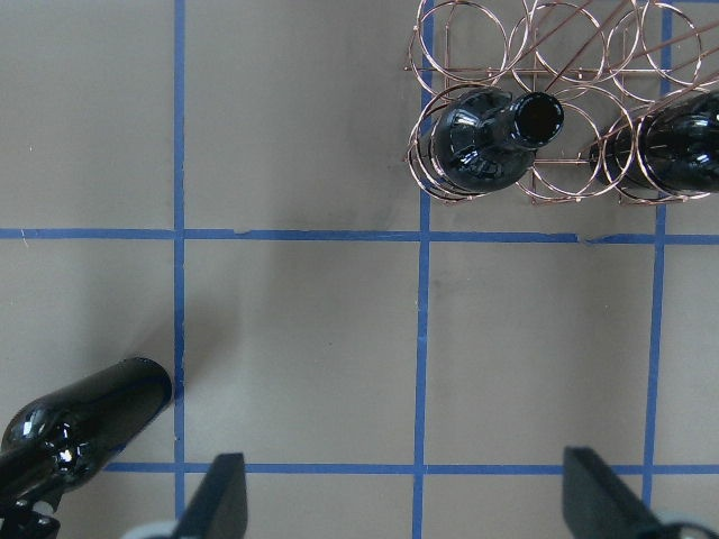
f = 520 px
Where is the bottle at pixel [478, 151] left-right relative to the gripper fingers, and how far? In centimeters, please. 6.3 to the right
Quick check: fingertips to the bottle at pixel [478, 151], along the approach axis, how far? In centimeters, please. 19.1
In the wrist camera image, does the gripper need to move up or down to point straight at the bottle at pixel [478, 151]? up
